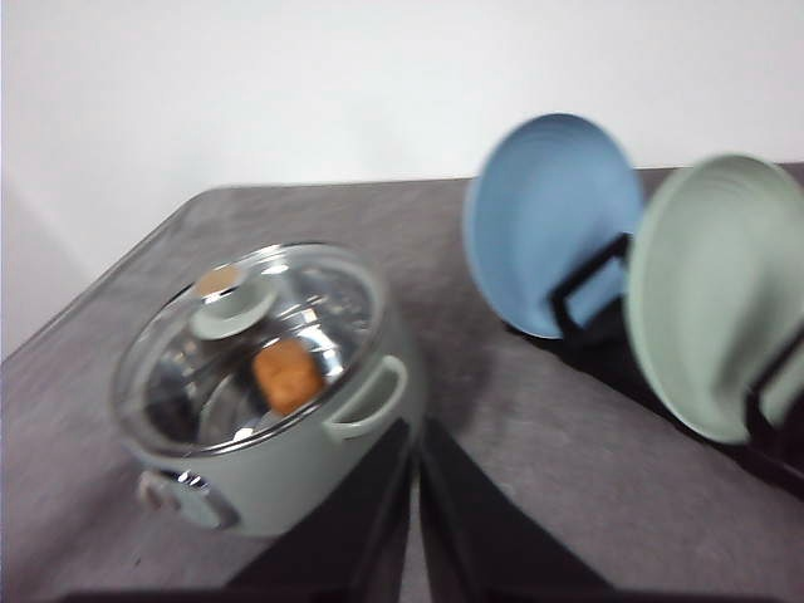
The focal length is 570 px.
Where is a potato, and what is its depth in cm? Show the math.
Position in the image: (285, 372)
Endpoints: (262, 389), (314, 359)
Apparent size = √((314 - 262)² + (389 - 359)²) = 60 px
True size ≈ 5.0 cm
Distance from the camera = focal length · true size / apparent size = 570 · 5.0 / 60 = 47.5 cm
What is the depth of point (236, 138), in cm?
99.7
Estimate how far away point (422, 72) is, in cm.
76.4
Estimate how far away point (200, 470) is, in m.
0.396
